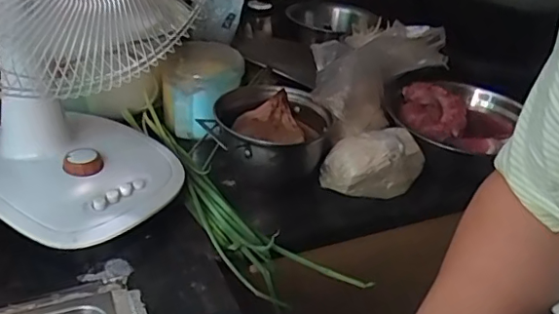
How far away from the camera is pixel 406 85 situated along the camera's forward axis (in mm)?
881

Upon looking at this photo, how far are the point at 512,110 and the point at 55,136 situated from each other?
0.650 metres

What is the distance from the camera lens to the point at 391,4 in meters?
1.168

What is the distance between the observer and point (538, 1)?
42.87 inches

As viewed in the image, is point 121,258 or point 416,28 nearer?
point 121,258

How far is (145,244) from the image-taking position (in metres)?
0.608

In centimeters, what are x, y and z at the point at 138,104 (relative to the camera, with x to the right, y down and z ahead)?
(-20.8, -7.7, 81.5)

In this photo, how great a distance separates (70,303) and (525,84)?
884mm

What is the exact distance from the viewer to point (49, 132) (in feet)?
2.143

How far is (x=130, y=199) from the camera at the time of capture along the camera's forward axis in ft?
1.976

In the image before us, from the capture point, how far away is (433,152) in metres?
0.741

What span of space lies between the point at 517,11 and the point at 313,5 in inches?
15.70

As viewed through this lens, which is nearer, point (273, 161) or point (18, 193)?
point (18, 193)

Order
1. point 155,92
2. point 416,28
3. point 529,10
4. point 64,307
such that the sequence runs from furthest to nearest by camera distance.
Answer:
1. point 529,10
2. point 155,92
3. point 416,28
4. point 64,307

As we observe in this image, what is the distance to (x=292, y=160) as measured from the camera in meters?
0.673

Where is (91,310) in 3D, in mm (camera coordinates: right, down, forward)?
(-181, 147, 528)

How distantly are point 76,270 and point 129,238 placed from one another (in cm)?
6.1

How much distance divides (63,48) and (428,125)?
0.526m

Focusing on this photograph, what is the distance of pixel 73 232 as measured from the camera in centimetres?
54.7

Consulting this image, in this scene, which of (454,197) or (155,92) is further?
(155,92)

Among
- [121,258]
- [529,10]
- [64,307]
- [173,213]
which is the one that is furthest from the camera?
[529,10]

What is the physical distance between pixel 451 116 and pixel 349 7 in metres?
0.425

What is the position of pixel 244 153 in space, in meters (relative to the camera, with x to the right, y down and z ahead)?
(-0.042, -0.004, 0.668)
